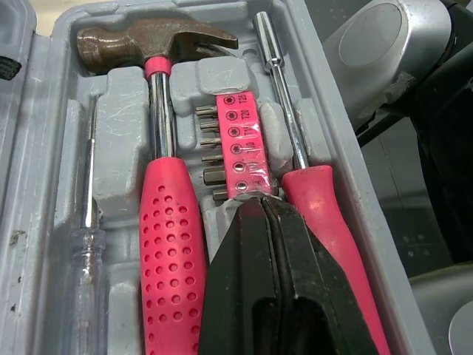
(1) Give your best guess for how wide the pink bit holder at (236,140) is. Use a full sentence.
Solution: For the pink bit holder at (236,140), the width is 0.015m.
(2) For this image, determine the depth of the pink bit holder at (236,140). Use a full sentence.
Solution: The pink bit holder at (236,140) sits 0.106m from the camera.
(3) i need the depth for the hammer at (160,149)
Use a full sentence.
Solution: Looking through the camera, the hammer at (160,149) is about 0.110m away.
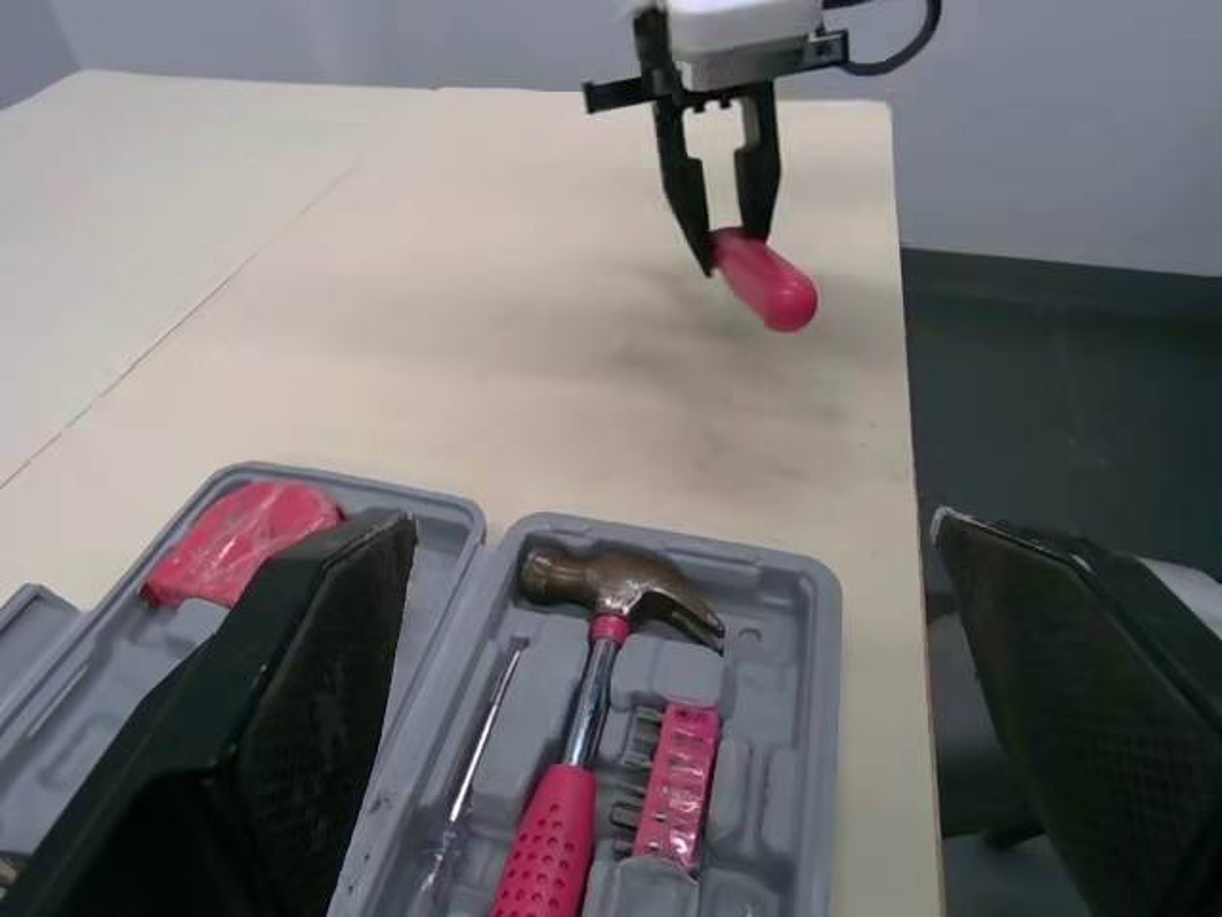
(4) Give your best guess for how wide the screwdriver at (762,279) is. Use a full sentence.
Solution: For the screwdriver at (762,279), the width is 0.024m.
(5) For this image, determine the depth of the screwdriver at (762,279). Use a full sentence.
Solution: The screwdriver at (762,279) sits 0.308m from the camera.
